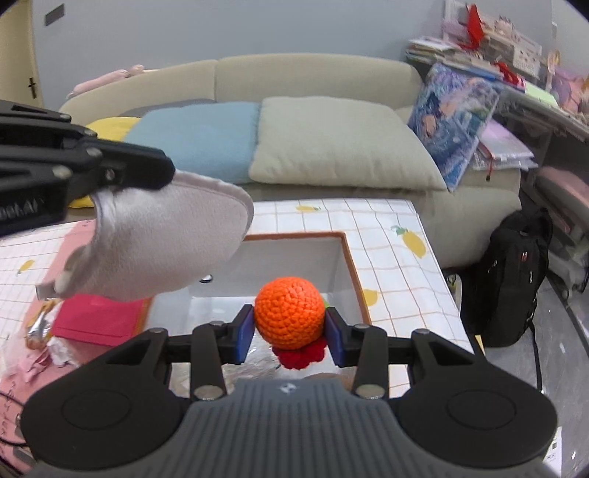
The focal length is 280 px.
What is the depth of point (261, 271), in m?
0.351
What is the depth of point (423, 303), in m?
0.369
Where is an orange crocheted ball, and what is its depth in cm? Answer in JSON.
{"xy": [289, 309], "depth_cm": 13.0}
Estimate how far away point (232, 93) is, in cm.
103.4
